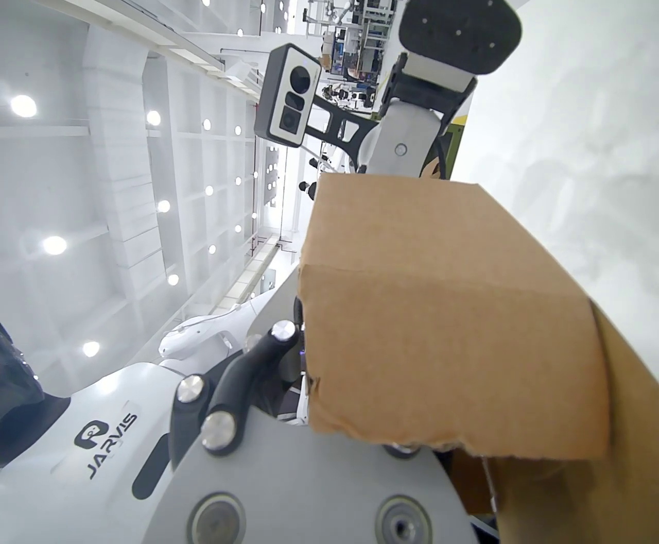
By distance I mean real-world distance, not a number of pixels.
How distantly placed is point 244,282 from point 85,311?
343.1 centimetres

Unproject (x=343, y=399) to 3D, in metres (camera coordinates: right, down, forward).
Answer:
(0.006, 0.033, 0.057)

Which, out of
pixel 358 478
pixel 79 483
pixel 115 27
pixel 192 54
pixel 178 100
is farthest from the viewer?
pixel 178 100

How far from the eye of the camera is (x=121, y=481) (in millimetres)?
229

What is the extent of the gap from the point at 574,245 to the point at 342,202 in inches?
12.60

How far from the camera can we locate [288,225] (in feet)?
23.536

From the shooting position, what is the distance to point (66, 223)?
137.32 inches

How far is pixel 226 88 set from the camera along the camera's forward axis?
6146mm

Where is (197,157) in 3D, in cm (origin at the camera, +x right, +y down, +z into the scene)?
(-273.7, -234.4, 547.7)

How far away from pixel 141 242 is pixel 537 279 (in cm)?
554.7

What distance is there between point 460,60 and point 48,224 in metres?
5.070

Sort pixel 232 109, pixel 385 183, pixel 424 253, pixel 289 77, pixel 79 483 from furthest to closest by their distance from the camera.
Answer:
pixel 232 109, pixel 79 483, pixel 289 77, pixel 385 183, pixel 424 253

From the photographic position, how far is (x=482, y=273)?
6.5cm

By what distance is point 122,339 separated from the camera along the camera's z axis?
169.94 inches

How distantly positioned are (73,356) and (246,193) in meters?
5.397

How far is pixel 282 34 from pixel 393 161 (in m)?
6.898

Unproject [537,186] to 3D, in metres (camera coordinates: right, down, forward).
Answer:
(0.298, -0.102, 0.310)

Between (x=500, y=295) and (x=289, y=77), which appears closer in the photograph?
(x=500, y=295)

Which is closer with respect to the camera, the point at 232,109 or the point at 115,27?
the point at 115,27

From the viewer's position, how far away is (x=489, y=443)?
5.2cm

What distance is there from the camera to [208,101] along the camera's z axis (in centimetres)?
554.6

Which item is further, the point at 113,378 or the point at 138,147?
the point at 138,147

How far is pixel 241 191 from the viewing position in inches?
280.62
